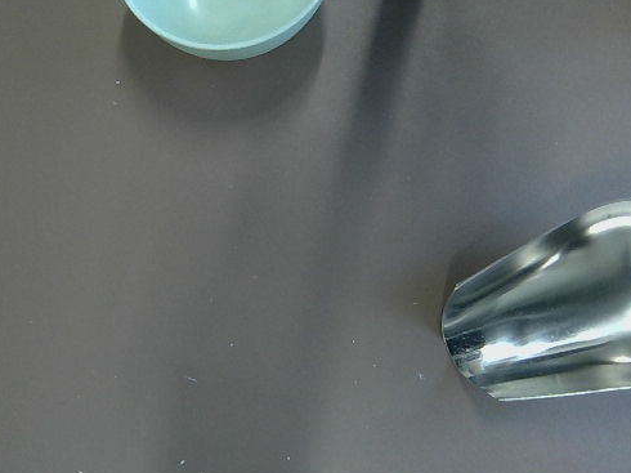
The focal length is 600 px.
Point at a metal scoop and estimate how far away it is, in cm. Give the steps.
Position in the image: (565, 317)
Edges: (552, 230), (570, 393)
Apparent size = sqrt((570 - 552)**2 + (393 - 230)**2) = 164 px
Real size ~ 9.0 cm
Depth = focal length * real size / apparent size = 600 * 9.0 / 164 = 32.9 cm
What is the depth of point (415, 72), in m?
0.382
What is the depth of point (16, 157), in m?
0.400
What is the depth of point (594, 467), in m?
0.342
